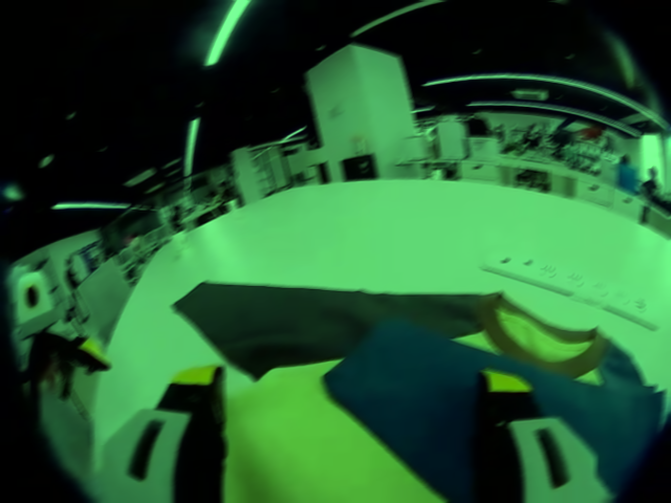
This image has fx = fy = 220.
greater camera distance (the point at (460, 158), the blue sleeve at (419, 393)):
point at (460, 158)
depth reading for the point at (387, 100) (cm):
211
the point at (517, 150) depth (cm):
306
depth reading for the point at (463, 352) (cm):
14
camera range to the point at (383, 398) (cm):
13
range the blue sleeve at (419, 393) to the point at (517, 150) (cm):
518
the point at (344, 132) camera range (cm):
241
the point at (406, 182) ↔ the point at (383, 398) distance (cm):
86
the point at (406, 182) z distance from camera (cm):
84
